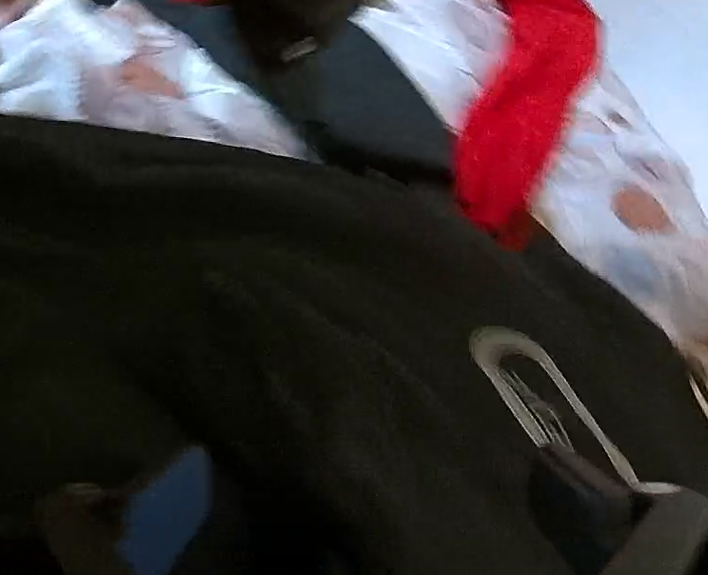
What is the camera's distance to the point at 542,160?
0.588 meters

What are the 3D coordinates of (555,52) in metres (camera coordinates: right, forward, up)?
(0.214, 0.706, 0.251)

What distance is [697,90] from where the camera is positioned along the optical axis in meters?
1.455

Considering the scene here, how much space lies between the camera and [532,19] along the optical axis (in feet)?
2.335

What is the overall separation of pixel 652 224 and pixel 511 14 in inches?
11.39

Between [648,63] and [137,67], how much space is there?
1.519 metres

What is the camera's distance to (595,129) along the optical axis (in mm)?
645

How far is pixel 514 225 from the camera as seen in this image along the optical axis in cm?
50.7

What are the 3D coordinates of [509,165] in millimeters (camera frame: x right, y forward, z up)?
(119, 527, 94)

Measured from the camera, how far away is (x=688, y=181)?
2.162 ft

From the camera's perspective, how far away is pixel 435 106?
1.783 ft

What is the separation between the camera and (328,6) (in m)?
0.168

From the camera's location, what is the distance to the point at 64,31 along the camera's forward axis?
1.071 ft

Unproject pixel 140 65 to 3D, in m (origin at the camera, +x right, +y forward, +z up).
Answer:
(-0.113, 0.348, 0.117)
